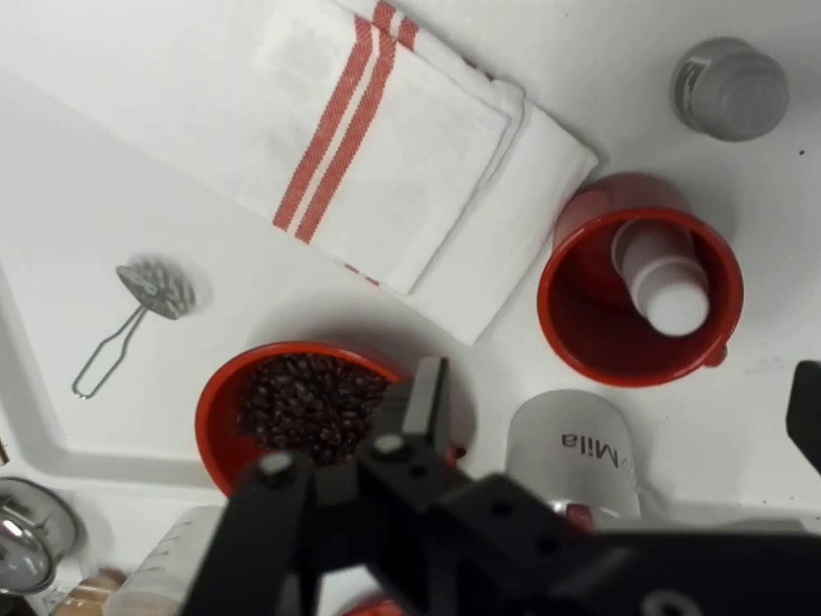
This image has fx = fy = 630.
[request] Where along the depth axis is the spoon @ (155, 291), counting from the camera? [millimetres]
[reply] 401
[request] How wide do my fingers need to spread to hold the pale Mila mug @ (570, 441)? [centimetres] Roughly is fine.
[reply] 8
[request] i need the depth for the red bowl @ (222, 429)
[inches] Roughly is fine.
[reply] 16
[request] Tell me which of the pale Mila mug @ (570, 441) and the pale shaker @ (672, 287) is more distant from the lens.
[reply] pale Mila mug
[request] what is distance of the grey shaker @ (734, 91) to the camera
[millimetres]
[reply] 253
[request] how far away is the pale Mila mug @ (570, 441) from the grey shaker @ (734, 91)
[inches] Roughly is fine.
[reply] 8
